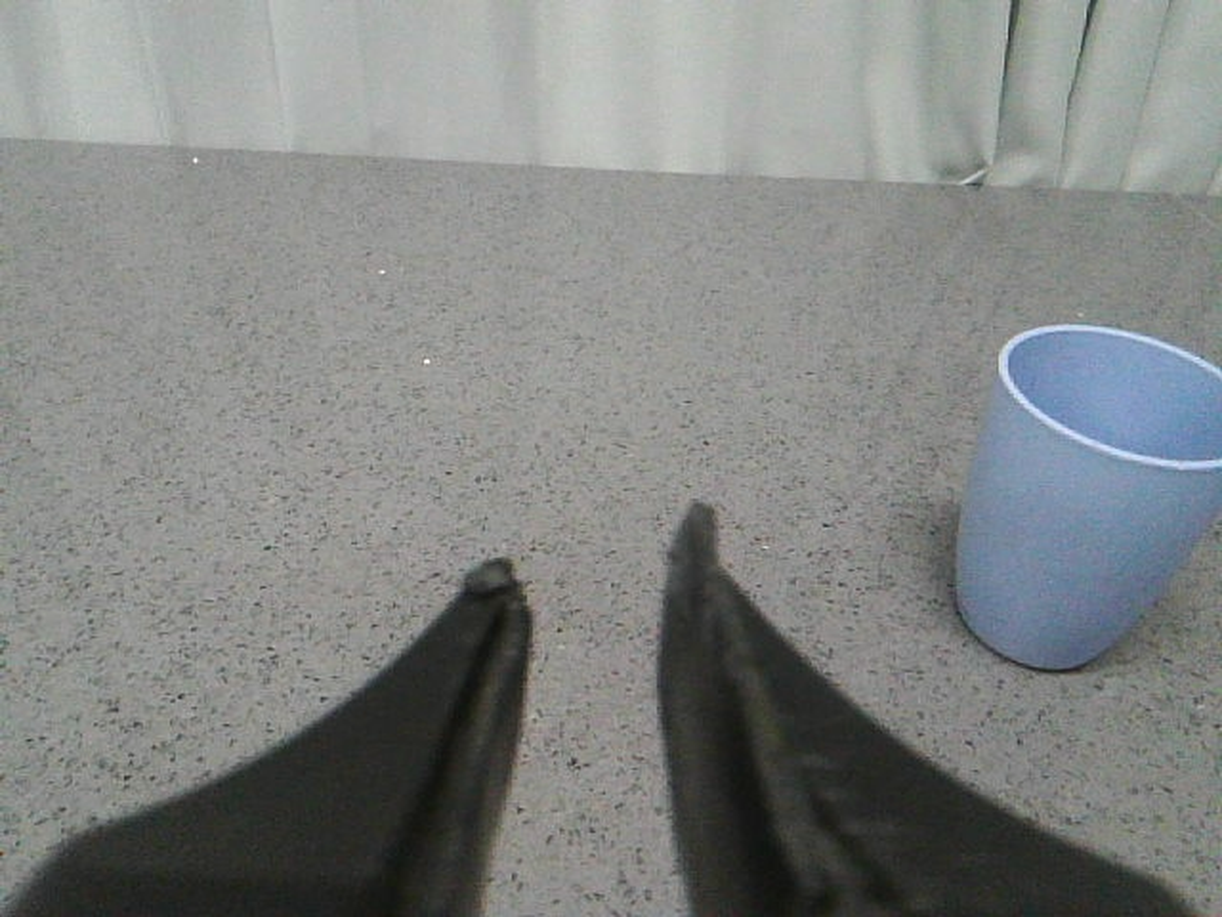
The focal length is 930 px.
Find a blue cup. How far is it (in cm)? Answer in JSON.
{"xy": [1093, 497], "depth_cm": 28.4}
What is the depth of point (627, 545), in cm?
38.5
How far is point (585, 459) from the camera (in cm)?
42.9
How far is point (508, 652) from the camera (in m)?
0.103
